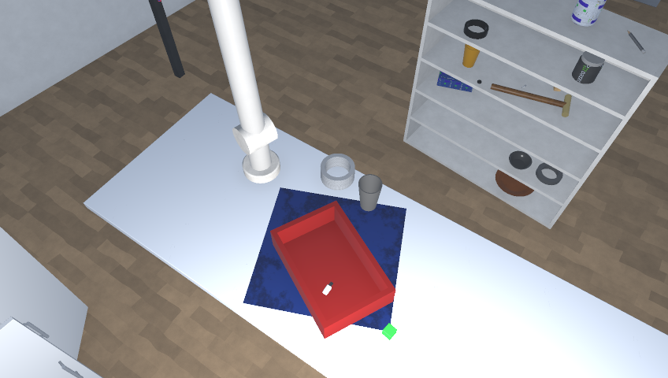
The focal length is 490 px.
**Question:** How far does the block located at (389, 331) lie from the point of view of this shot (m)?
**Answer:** About 1.19 m

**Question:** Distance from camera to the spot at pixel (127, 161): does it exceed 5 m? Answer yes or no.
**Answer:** No

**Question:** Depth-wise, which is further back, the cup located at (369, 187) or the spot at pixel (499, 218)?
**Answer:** The spot at pixel (499, 218)

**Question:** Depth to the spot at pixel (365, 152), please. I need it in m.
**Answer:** About 2.63 m

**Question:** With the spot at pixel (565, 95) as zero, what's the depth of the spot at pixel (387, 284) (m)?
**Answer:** About -0.83 m

